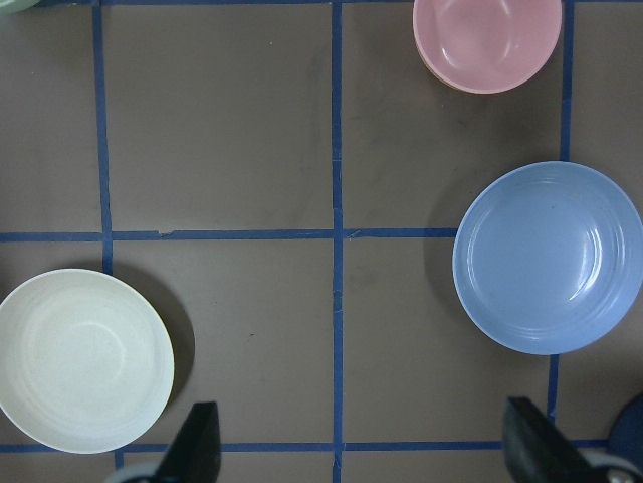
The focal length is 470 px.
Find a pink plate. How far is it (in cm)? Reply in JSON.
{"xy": [480, 45], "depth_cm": 47.1}
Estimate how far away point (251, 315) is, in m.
0.509
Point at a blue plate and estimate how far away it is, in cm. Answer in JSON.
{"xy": [548, 251], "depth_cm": 49.8}
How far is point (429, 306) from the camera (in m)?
0.508
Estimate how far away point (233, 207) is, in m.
0.496
